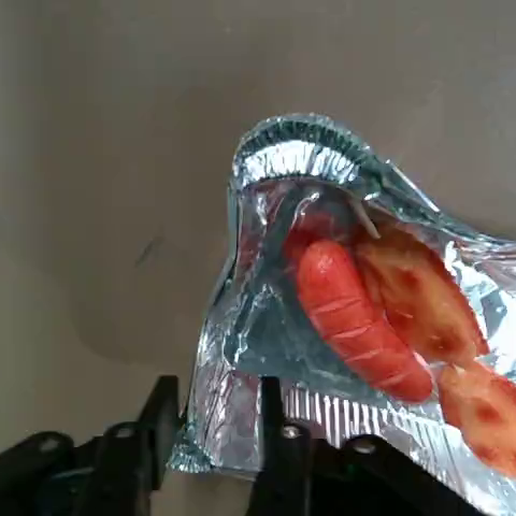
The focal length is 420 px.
whats the distance gripper tips -> the ingredients
No need to be exact. Reply in plain English. -> The ingredients are 77 mm away.
Does the direction the gripper faces take it within 50 mm of the pan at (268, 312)? Return a boolean. -> true
Along the gripper's pointing direction, would the pan lie beyond a 50 mm advance? Return a boolean. -> false
